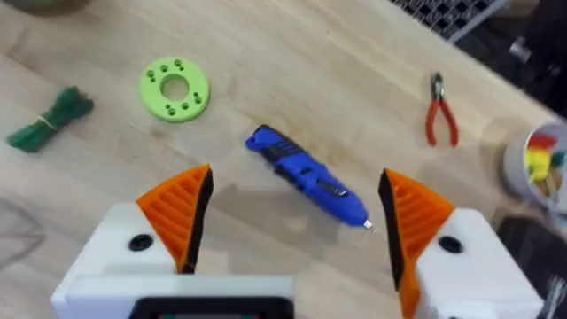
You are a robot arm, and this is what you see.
Q1. Quick check: the screwdriver located at x=304, y=172 wider than 20 mm?
A1. Yes.

Q2. As seen in the photo, which lies farther from the camera: the red-handled pliers located at x=438, y=100 or the screwdriver located at x=304, y=172?
A2. red-handled pliers

